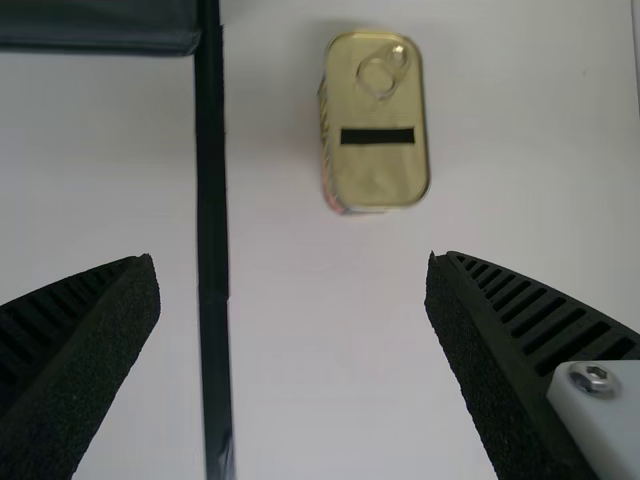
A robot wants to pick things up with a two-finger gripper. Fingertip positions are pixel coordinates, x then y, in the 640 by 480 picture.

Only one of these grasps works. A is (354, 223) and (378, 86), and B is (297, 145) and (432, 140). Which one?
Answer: B

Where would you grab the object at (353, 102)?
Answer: [[300, 139], [428, 130]]

